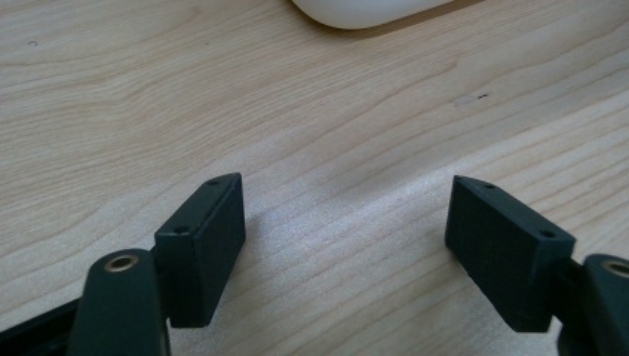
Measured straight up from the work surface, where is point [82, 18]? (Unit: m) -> 0.000 m
